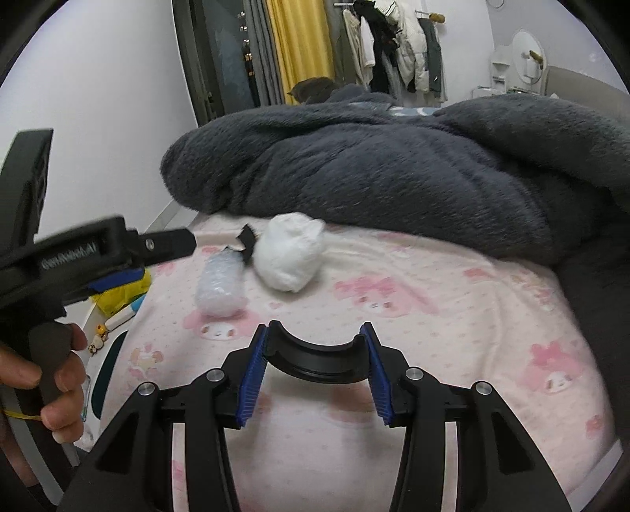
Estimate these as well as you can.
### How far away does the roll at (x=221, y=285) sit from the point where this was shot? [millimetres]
177 millimetres

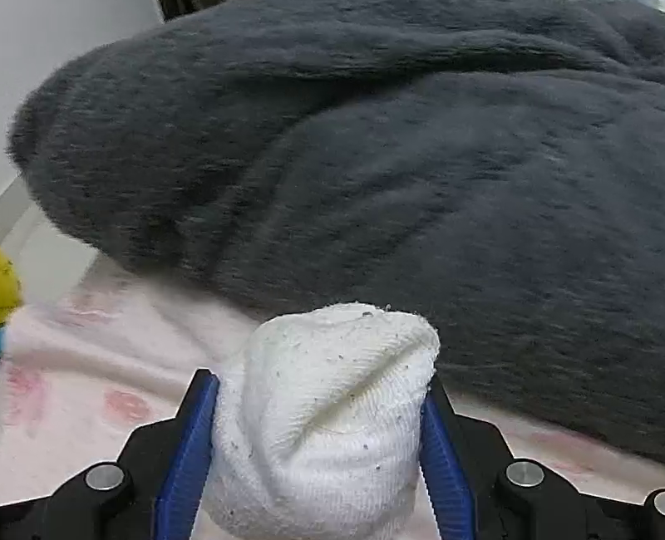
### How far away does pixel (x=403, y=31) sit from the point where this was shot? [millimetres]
248 millimetres

